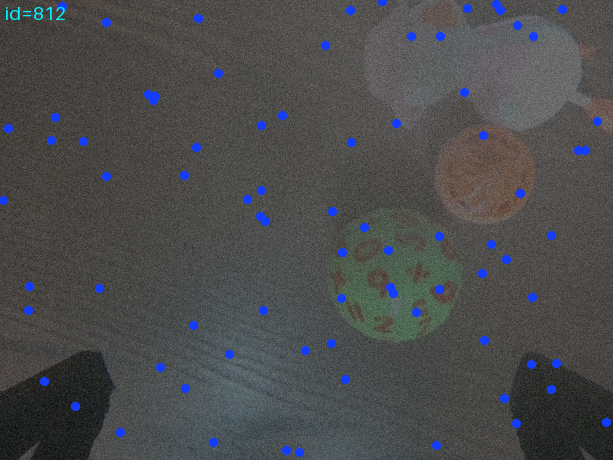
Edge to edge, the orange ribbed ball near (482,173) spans 5.2 centimeters.
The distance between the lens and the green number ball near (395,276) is 18.2 centimeters.
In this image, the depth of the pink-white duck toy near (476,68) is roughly 20.2 centimeters.
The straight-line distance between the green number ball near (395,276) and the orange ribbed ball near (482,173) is 8.1 centimeters.
